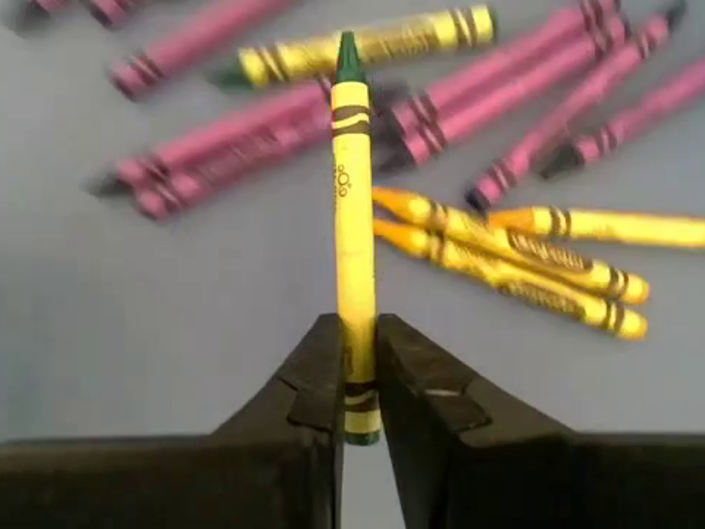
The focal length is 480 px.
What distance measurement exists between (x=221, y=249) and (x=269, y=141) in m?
0.04

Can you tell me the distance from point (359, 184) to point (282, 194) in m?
0.06

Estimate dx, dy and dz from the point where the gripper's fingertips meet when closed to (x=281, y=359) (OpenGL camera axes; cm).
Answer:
(-2.4, -1.3, -4.6)

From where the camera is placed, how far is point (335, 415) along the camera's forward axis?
0.07 meters

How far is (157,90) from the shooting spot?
0.491 ft

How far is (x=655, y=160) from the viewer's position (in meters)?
0.17

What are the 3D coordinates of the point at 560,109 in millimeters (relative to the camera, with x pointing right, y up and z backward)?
(65, 49, -156)

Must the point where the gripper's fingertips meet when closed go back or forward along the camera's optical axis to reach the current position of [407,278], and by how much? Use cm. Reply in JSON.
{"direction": "forward", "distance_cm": 4.9}

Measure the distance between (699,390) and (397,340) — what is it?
0.13 meters

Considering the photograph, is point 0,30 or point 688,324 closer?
point 0,30

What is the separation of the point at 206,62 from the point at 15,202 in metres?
0.08

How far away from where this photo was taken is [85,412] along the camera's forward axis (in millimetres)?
150

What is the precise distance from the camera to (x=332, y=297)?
157mm

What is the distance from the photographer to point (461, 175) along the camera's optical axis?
15.9 centimetres

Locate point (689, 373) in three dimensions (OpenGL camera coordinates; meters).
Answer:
(0.111, -0.036, -0.168)

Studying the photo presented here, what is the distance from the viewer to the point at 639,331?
0.16 m

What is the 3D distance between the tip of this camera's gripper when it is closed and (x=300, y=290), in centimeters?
5.0

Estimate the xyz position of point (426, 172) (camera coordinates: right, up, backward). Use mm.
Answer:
(24, 30, -158)

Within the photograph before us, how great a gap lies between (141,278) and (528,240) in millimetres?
125

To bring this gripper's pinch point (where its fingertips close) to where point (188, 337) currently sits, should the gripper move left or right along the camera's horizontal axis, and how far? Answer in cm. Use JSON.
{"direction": "left", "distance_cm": 5.4}

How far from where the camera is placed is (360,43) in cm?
15.0

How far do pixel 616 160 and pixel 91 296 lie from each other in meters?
0.18

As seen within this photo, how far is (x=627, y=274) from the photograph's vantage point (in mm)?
160
